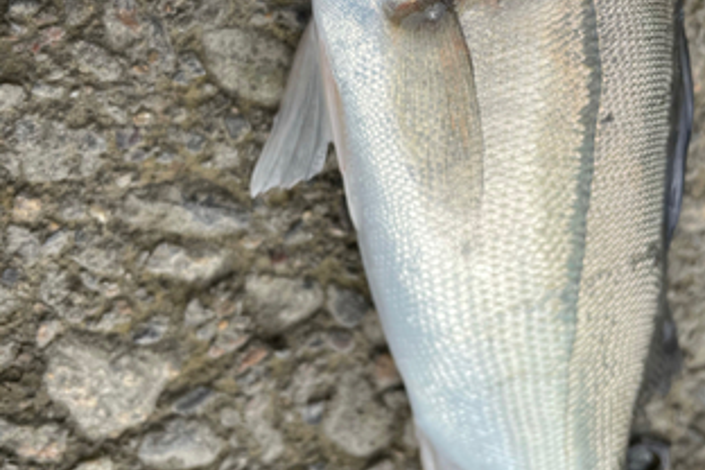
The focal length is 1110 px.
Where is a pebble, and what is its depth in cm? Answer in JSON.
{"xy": [105, 387], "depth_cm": 24.2}
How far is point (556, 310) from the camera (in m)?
0.226
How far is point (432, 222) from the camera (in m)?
0.221
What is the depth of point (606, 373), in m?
0.238
